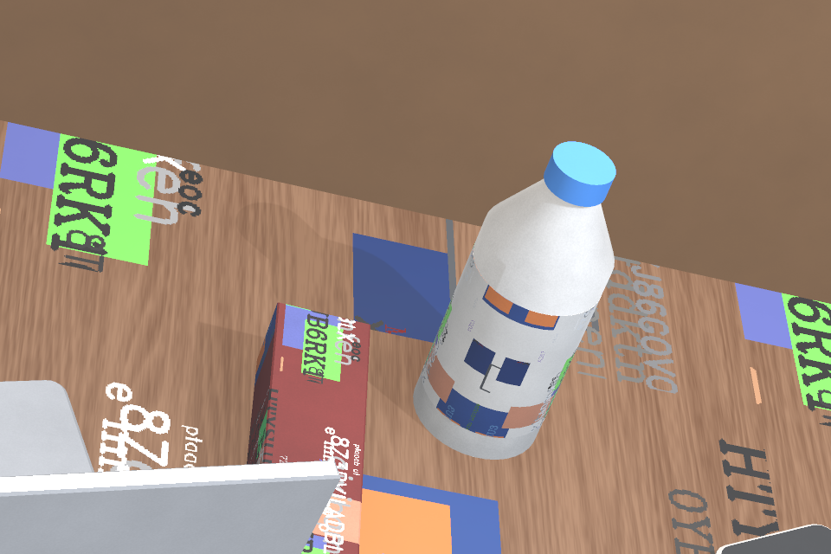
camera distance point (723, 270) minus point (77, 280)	0.22m
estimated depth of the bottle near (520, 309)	1.19m
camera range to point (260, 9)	1.35m
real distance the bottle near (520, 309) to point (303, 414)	0.11m
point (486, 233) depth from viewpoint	1.20m
